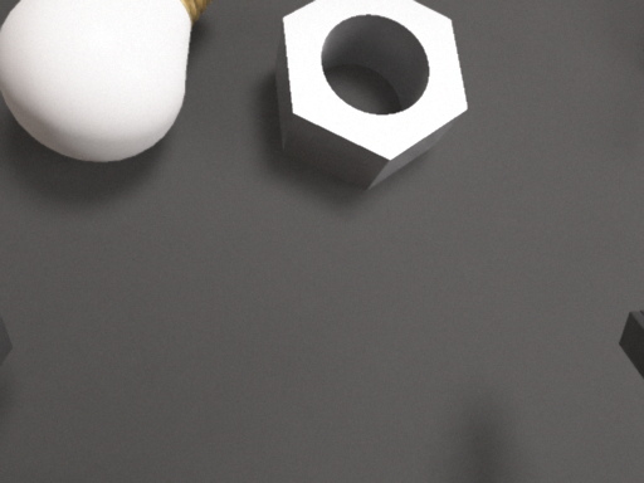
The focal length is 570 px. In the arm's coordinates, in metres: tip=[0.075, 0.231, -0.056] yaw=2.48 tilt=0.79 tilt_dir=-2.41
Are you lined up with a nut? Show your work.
Nut: at (383, 48)
Going straight down, the gripper lands at: (293, 342)
Gap right in the image ≈ 0.021 m
Gap up in the image ≈ 0.069 m
Image right, in the arm's axes = (cos(yaw), sin(yaw)) = (cos(2.48), sin(2.48)) = (-0.789, 0.614)
Image up, in the arm's axes = (-sin(yaw), cos(yaw)) = (-0.614, -0.789)
Move = gap right × image right + gap up × image up = 0.021 × (-0.789, 0.614) + 0.069 × (-0.614, -0.789) = (-0.059, -0.042) m
Goal = tip + move = (0.075, 0.231) + (-0.059, -0.042) = (0.016, 0.189) m
Length of the move = √((-0.059)² + (-0.042)²) = 0.072 m
Lined up (within 0.02 m)? 0.072 ≥ 0.02, so no
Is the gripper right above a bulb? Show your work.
Bulb: at (97, 72)
Going straight down, the gripper lands at: (293, 342)
Gap right in the image ≈ -0.038 m
Gap up in the image ≈ 0.044 m
Image right, in the arm's axes = (cos(yaw), sin(yaw)) = (cos(2.48), sin(2.48)) = (-0.789, 0.614)
Image up, in the arm's axes = (-sin(yaw), cos(yaw)) = (-0.614, -0.789)
Move = gap right × image right + gap up × image up = -0.038 × (-0.789, 0.614) + 0.044 × (-0.614, -0.789) = (0.003, -0.058) m
Goal = tip + move = (0.075, 0.231) + (0.003, -0.058) = (0.078, 0.173) m
Length of the move = √(0.003² + (-0.058)²) = 0.058 m
Lined up (within 0.02 m)? 0.058 ≥ 0.02, so no
